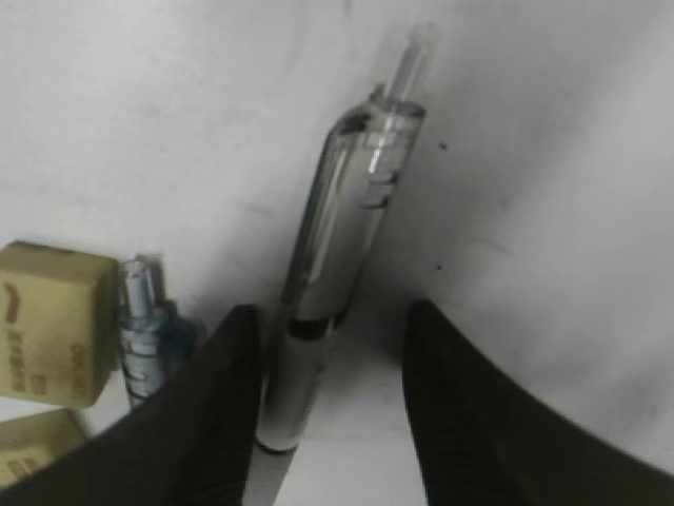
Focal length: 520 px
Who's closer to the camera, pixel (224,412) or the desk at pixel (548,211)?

Pixel (224,412)

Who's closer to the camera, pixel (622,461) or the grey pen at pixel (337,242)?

Pixel (622,461)

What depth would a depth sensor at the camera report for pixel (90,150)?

3.8 in

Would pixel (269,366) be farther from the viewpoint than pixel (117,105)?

Yep

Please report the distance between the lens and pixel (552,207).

4.2 in

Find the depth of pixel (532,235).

4.3 in

